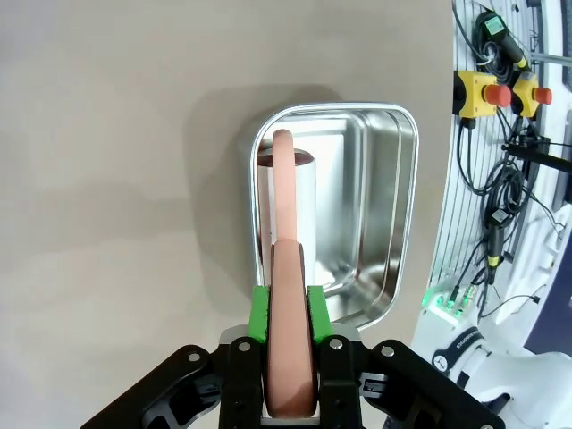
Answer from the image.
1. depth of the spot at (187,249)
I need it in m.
0.232 metres.
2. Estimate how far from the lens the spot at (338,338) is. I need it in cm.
10.6 centimetres.
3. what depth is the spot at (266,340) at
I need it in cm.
11.0 centimetres.
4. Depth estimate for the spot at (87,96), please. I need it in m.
0.165 metres.
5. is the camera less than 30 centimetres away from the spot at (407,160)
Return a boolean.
True
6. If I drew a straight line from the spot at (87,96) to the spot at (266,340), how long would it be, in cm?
17.5 centimetres.
